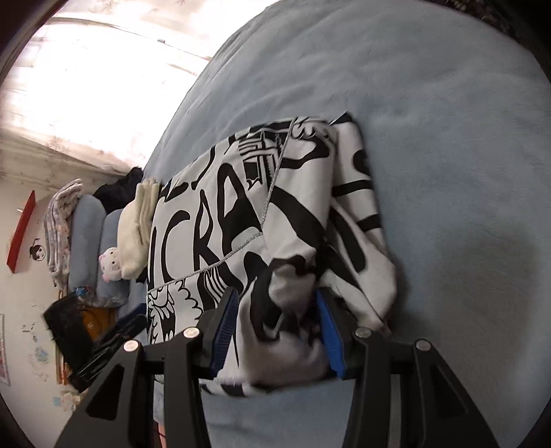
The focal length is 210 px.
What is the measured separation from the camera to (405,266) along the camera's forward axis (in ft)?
0.368

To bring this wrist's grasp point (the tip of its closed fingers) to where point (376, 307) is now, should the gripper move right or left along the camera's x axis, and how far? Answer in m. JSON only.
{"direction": "right", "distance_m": 0.054}

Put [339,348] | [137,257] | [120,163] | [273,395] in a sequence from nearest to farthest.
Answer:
[339,348] → [273,395] → [137,257] → [120,163]

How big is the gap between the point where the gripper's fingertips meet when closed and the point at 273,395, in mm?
117

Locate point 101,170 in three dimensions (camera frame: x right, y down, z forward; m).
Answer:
(-1.385, -0.520, 1.187)

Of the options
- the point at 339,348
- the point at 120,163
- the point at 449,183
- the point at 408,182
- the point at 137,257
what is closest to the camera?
the point at 339,348

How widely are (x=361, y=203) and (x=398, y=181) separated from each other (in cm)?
3.3

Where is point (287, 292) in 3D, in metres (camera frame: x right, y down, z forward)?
(0.006, 0.030, 0.107)

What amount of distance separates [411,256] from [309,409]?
140mm

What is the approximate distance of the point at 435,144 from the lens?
10.6 cm

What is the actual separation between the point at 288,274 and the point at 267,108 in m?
0.274

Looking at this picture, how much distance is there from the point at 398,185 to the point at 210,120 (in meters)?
0.472

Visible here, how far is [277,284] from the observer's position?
10.7cm

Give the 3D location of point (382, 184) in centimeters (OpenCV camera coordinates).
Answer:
(7.8, -3.7, 13.5)

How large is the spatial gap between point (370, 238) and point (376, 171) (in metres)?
0.054

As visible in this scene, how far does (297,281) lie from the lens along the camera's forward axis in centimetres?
11.1

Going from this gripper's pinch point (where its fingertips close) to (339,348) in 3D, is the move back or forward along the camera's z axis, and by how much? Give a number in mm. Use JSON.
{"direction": "back", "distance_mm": 61}

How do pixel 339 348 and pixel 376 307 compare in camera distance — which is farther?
pixel 376 307

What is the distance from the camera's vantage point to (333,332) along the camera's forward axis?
0.256 ft

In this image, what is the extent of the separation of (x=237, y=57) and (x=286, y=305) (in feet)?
2.289

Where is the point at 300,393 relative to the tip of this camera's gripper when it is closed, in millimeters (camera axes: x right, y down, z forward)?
(20, 95, 9)

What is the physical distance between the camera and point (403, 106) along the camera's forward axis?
127 millimetres

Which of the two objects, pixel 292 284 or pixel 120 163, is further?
pixel 120 163

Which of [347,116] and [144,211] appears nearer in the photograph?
[347,116]

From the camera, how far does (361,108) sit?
6.25 inches

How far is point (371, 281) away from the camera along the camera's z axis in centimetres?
10.7

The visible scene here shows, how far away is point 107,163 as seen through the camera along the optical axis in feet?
3.853
